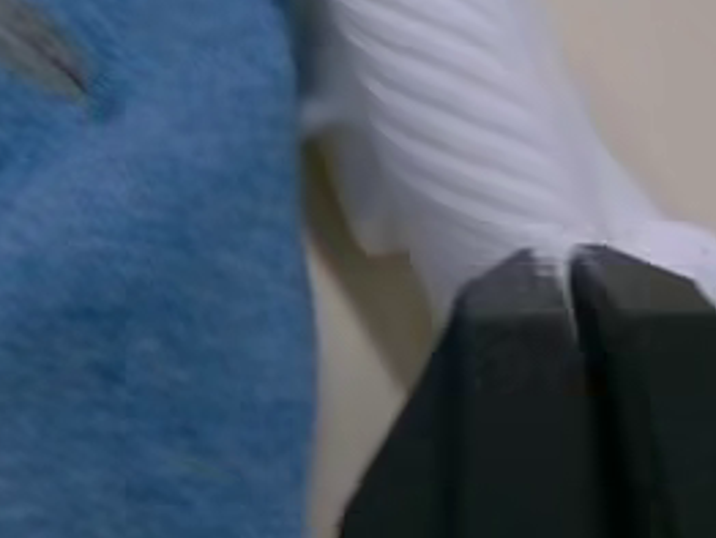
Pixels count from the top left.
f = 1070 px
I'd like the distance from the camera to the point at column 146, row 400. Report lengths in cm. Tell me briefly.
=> The point at column 146, row 400 has a depth from the camera of 10.7 centimetres.
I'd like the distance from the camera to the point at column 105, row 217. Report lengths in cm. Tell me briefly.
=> The point at column 105, row 217 has a depth from the camera of 10.8 centimetres.
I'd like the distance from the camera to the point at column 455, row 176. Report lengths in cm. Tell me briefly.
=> The point at column 455, row 176 has a depth from the camera of 11.3 centimetres.
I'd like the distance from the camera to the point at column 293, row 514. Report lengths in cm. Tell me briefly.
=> The point at column 293, row 514 has a depth from the camera of 11.4 centimetres.
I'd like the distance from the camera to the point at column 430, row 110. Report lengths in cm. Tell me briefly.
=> The point at column 430, row 110 has a depth from the camera of 11.3 centimetres.
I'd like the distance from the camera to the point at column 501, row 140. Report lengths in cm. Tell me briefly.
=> The point at column 501, row 140 has a depth from the camera of 11.3 centimetres.
